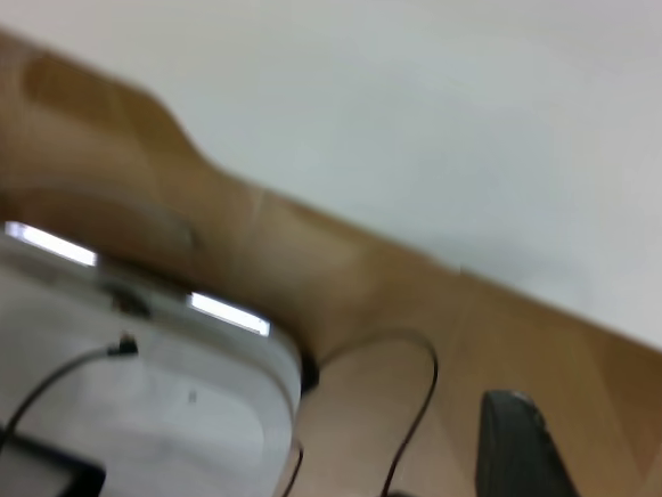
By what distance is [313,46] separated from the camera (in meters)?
0.391

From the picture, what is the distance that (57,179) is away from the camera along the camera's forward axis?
414 mm

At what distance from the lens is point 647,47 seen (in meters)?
0.389

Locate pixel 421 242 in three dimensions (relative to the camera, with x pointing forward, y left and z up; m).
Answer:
(0.401, -0.052, 0.004)

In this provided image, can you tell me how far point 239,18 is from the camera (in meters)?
0.391

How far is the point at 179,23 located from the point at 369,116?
0.119 metres

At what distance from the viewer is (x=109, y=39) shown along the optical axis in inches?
15.46

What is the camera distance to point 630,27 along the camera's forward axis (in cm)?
38.8

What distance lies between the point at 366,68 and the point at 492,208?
0.107 meters

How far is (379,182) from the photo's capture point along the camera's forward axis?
39.6 cm

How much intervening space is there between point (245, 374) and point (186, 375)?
0.035 meters

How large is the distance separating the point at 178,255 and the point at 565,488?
35.2 cm

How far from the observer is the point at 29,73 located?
40.9cm

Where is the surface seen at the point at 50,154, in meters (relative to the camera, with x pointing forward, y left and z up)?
(0.412, 0.166, 0.056)

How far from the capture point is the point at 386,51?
391 millimetres

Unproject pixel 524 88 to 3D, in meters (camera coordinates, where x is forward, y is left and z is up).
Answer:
(0.392, -0.108, 0.090)

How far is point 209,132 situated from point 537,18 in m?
0.194

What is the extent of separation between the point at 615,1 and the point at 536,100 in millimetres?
68
